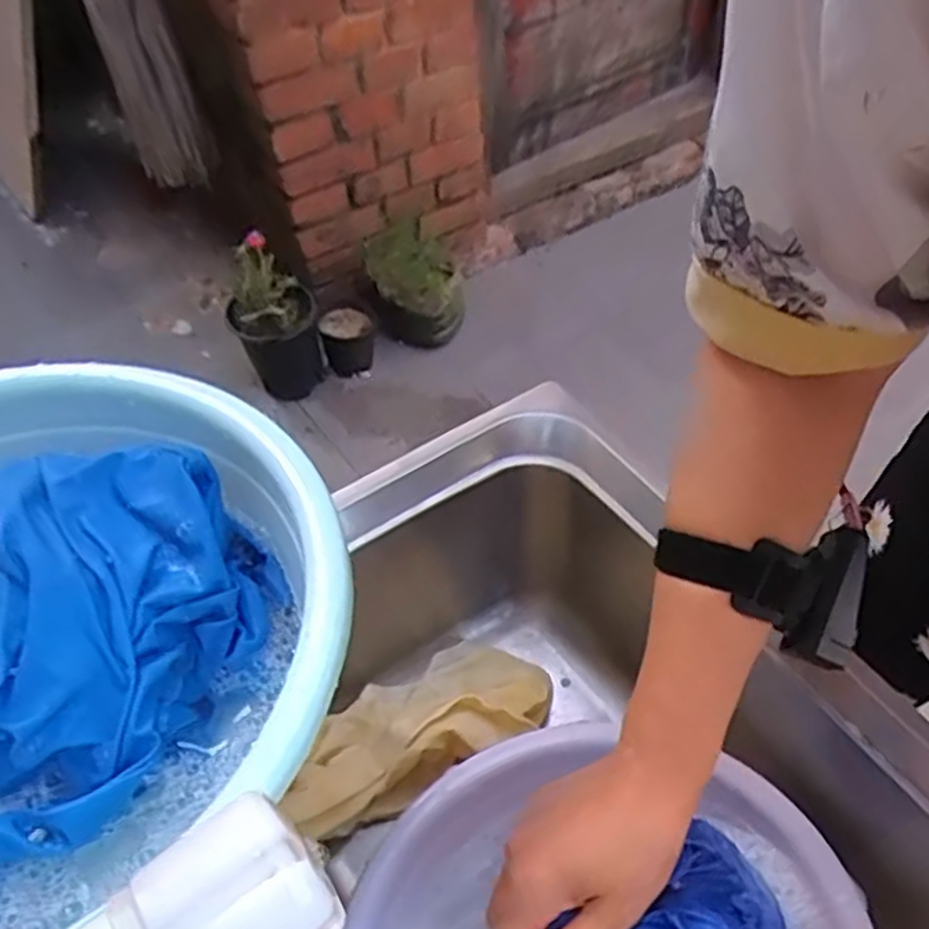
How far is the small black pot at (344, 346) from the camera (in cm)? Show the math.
Opposite edges: (347, 306), (347, 378)
Real size ~ 14.3 cm
Apparent size = 378 - 306 = 72 px
Focal length ~ 800 px
Depth = focal length * real size / apparent size = 800 * 14.3 / 72 = 158.9 cm
